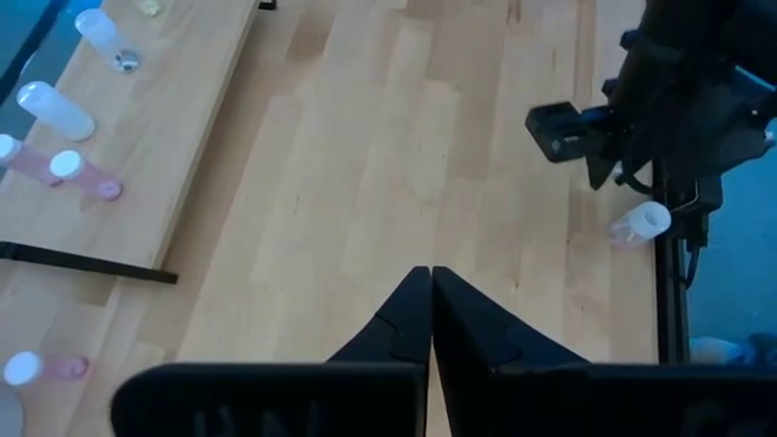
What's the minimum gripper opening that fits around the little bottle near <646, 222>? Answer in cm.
3.2 cm.
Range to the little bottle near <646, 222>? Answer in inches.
14.8 in.
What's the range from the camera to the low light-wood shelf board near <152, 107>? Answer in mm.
447 mm.
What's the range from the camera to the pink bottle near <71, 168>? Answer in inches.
13.8 in.
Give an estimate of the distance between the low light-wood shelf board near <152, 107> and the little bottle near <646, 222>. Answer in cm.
54.2 cm.
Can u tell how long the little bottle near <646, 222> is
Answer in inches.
2.5 in.
